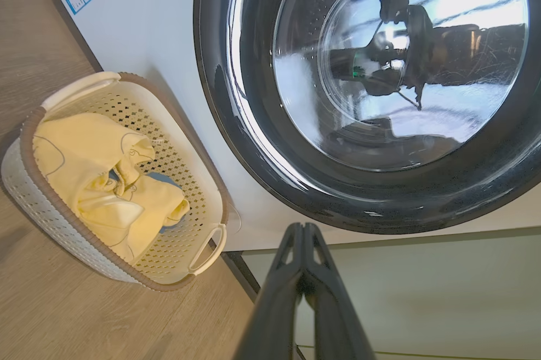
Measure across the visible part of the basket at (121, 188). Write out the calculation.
Physical size ≈ 24.7 cm
Endpoints: (58, 243), (191, 128)
Size in the image = √((191 − 58)² + (243 − 128)²) = 176 px
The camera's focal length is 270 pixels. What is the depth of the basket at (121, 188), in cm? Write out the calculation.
Depth = focal length × physical size ÷ size in the image = 270 × 24.7 ÷ 176 = 37.9 cm
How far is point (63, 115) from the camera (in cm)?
32.0
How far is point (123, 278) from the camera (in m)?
0.368
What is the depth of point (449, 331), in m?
0.581
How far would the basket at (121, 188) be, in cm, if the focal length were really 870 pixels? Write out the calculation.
Depth = focal length × physical size ÷ size in the image = 870 × 24.7 ÷ 176 = 122.1 cm
